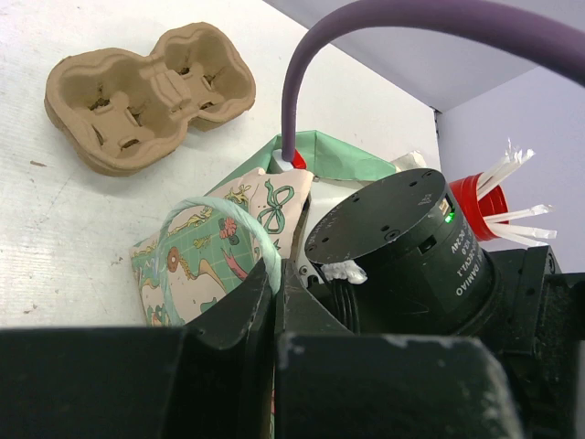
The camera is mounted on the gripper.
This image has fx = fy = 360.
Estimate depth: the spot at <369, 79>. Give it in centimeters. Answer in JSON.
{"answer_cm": 70.0}
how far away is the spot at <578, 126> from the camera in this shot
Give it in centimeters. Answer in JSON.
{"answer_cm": 64.6}
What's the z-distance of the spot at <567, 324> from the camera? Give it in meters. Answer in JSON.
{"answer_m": 0.127}
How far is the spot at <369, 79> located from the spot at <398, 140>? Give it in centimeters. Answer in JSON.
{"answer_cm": 13.2}
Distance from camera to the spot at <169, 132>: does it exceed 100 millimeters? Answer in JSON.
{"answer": true}
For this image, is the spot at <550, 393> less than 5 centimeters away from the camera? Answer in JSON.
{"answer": false}
